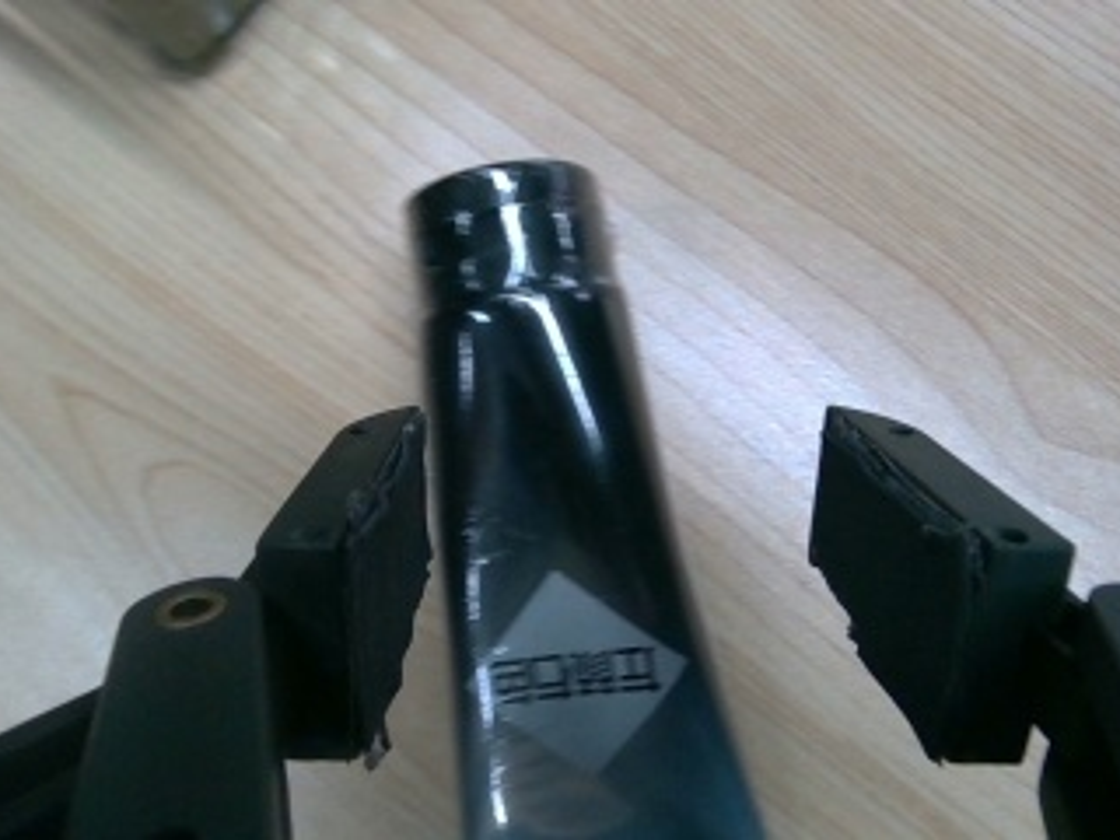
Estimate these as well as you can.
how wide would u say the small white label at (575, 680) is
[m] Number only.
0.03
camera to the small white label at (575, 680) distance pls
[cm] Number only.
13
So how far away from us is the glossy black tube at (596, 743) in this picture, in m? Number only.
0.13
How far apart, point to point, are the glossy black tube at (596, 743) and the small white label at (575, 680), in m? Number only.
0.01
